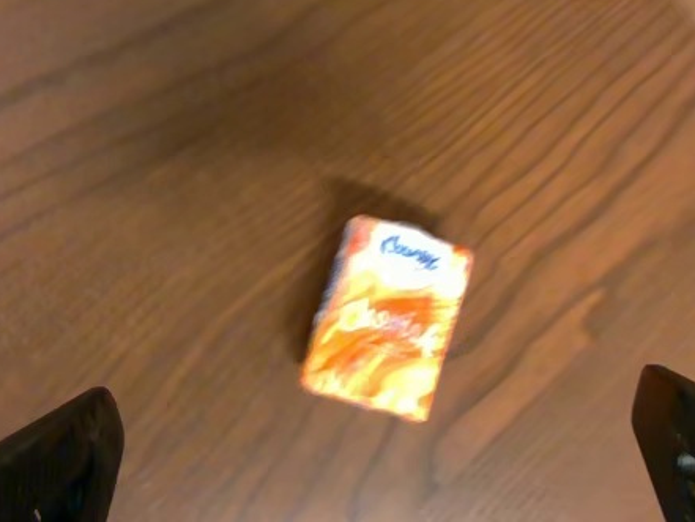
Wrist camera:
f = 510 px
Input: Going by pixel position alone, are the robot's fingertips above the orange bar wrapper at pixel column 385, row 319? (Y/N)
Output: N
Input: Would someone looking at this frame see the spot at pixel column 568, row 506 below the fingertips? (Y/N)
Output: Y
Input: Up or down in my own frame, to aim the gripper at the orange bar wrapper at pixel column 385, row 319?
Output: down
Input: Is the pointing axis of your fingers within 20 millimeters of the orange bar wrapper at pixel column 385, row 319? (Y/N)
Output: N
